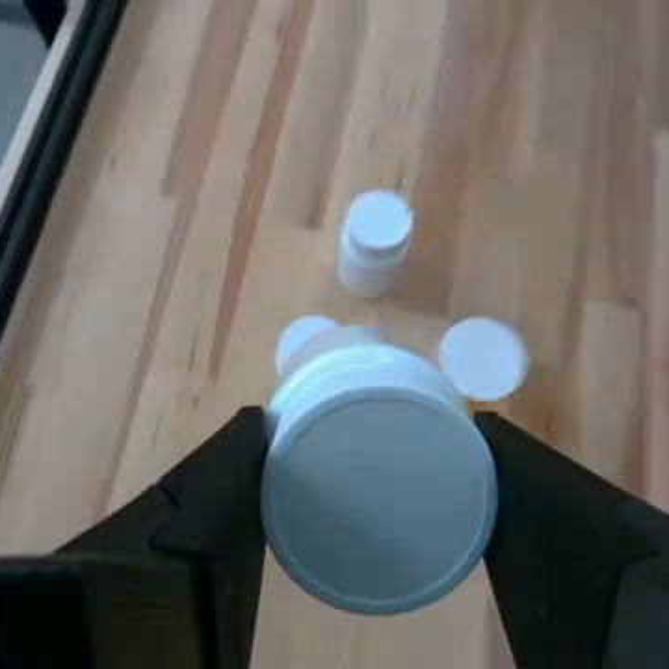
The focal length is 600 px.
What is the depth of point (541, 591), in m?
0.078
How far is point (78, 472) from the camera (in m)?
0.353
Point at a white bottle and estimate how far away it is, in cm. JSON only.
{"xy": [380, 220], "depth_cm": 33.0}
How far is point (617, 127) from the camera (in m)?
0.436
